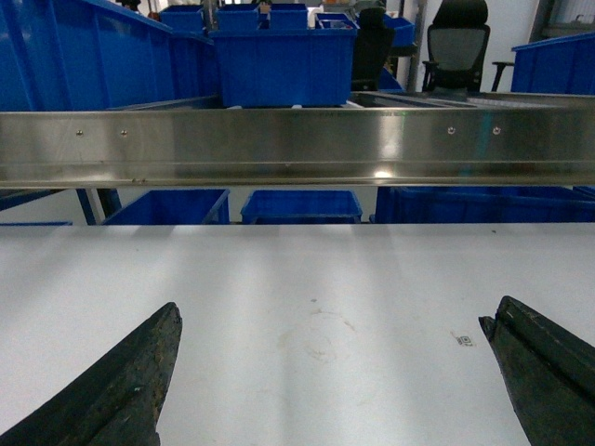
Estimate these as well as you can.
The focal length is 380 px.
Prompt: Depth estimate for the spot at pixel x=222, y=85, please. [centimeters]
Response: Measured from the camera, the spot at pixel x=222, y=85 is 92.1 centimeters away.

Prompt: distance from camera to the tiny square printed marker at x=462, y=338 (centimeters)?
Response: The range from the camera to the tiny square printed marker at x=462, y=338 is 37.4 centimeters.

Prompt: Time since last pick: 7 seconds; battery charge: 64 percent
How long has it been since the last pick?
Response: 7 seconds

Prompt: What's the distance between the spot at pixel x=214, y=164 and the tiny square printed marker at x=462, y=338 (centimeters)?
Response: The 3D distance between the spot at pixel x=214, y=164 and the tiny square printed marker at x=462, y=338 comes to 35.8 centimeters.

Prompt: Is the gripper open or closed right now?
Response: The gripper is open, with its two fingers spread wide apart.

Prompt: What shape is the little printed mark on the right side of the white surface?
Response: It is roughly square.

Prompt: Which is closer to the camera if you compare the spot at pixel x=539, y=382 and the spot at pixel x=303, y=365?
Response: Checking the spot at pixel x=539, y=382 against the spot at pixel x=303, y=365, the one with less depth is the spot at pixel x=539, y=382.

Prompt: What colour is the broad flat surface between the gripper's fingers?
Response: White

